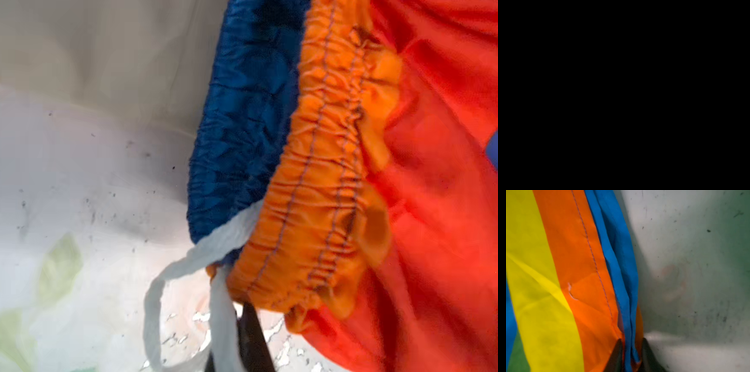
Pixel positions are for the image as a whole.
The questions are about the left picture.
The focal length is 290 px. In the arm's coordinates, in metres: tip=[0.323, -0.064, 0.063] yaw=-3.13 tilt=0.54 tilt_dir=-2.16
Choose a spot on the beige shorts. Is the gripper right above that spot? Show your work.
Beige shorts: pixel (37, 4)
Spot straight below the gripper: (199, 251)
Offset right in the picture ≈ -0.066 m
Offset up in the picture ≈ 0.105 m
Picture right, in the arm's axes = (cos(yaw), sin(yaw)) = (cos(-3.13), sin(-3.13)) = (-1.000, -0.012)
Picture up, in the arm's axes = (-sin(yaw), cos(yaw)) = (0.012, -1.000)
Move = offset right * picture right + offset up * picture up = -0.066 * (-1.000, -0.012) + 0.105 * (0.012, -1.000) = (0.067, -0.104) m
Target = tip + move = (0.323, -0.064) + (0.067, -0.104) = (0.390, -0.168) m
Distance to move = sqrt(0.067^2 + (-0.104)^2) = 0.124 m
Lined up (within 0.02 m)? 0.124 >= 0.02, so no
